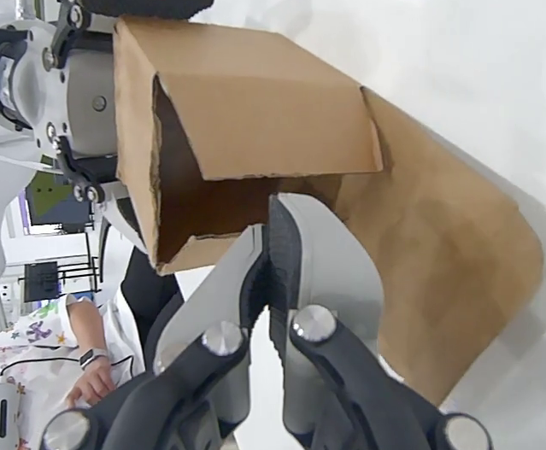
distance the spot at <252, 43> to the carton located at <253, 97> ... 0.05 m
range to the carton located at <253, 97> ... 0.13 m
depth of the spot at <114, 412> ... 0.07 m
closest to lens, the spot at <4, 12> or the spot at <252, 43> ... the spot at <252, 43>
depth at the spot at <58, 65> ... 0.19 m
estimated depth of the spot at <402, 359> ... 0.14 m
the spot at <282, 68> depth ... 0.15 m
